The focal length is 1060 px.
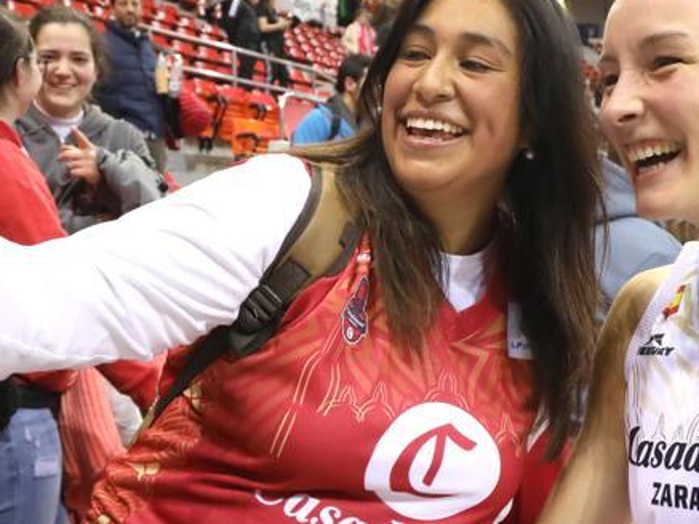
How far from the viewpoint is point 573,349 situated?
1368mm

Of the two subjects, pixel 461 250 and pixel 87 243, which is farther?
pixel 461 250

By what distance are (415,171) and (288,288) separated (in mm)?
232

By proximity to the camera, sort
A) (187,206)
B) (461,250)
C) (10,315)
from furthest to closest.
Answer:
(461,250) > (187,206) > (10,315)

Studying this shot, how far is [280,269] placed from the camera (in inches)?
49.1

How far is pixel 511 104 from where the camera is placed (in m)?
1.37

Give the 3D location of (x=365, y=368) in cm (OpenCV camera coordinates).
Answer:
(2, 13, 125)

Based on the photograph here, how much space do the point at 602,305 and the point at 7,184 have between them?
1.34 metres

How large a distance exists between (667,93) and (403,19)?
43cm

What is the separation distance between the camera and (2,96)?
8.12ft

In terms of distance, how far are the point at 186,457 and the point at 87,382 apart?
1.31 metres

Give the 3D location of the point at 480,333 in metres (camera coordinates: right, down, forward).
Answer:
(0.17, 0.09, 1.36)

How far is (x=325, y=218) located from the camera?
1291mm

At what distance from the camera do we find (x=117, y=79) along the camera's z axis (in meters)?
5.53

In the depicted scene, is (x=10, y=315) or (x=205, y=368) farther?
(x=205, y=368)

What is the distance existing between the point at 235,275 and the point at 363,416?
217 mm

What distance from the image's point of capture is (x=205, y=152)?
370 inches

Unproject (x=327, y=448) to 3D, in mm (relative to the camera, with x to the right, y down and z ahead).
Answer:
(-23, 214, 1217)

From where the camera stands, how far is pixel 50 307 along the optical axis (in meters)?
1.03

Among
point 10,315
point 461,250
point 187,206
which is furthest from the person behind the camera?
point 461,250

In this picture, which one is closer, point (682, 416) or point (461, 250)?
point (682, 416)

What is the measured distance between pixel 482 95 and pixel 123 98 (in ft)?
14.7

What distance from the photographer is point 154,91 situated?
5.77 m
